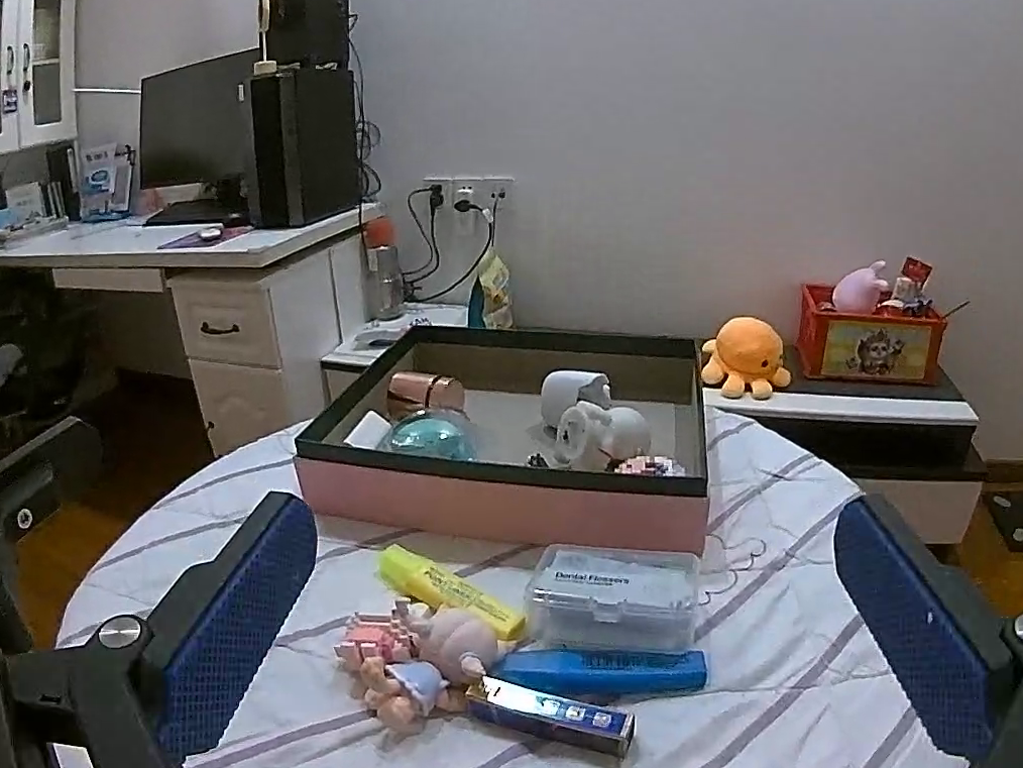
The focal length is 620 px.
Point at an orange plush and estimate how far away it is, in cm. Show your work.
Position in the image: (743, 357)
Edge pixels: (745, 391), (748, 316)
Apparent size = √((748 − 745)² + (391 − 316)²) = 75 px
Actual size ≈ 15.5 cm
Distance = focal length × actual size ÷ apparent size = 620 × 15.5 ÷ 75 = 128.1 cm
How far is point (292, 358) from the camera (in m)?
1.25
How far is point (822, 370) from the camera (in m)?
1.30
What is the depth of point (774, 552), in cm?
36.4
